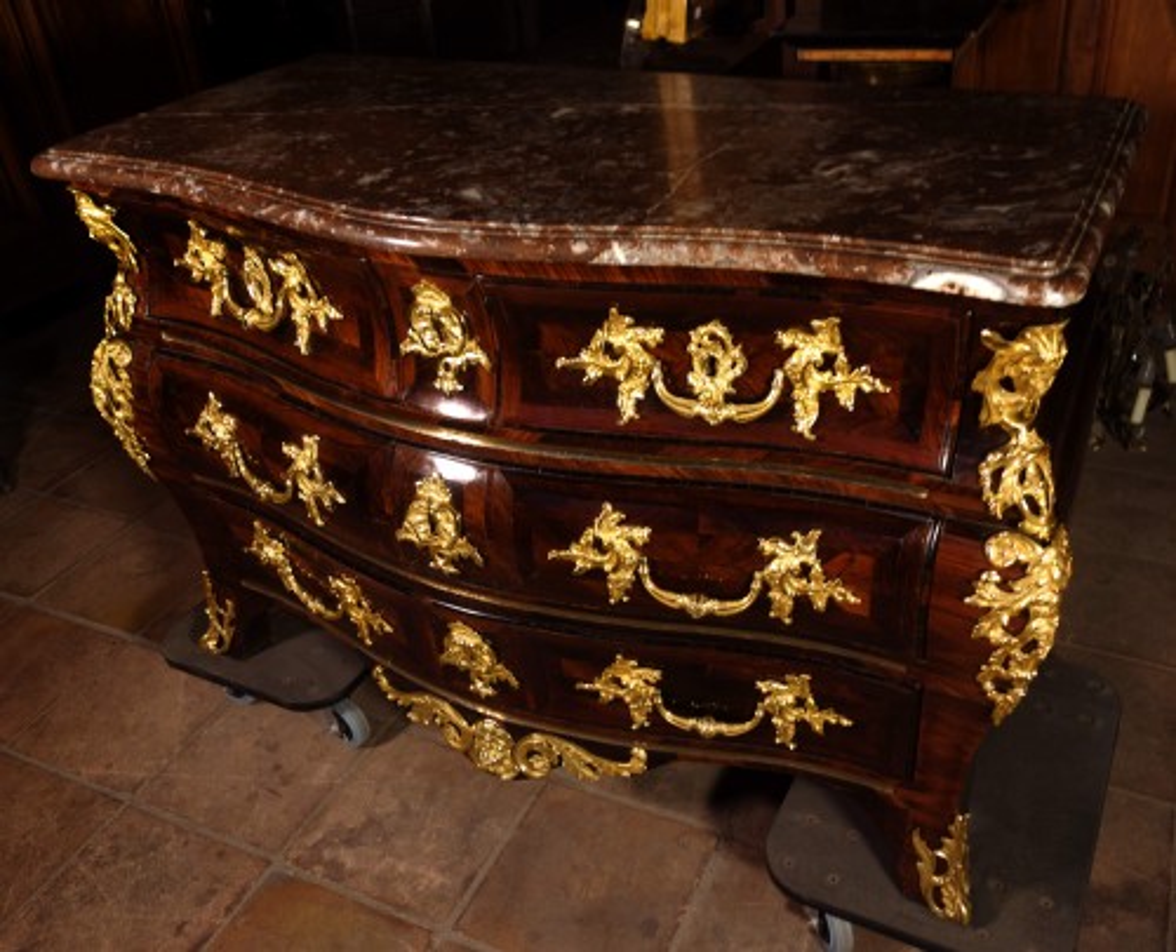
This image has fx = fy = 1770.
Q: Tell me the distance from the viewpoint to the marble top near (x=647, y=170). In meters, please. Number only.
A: 1.99
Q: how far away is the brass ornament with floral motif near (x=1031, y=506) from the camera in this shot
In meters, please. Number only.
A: 1.83
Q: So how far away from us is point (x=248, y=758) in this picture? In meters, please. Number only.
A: 2.72
